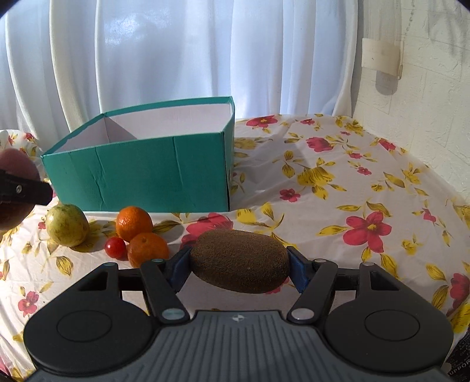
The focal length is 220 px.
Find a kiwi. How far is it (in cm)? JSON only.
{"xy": [234, 260], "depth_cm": 11.3}
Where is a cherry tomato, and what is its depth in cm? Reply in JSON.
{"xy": [115, 246], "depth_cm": 21.6}
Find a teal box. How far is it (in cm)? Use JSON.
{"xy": [162, 157], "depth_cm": 23.1}
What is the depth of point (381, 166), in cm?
38.4
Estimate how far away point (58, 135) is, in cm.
49.4
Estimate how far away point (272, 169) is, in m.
0.37
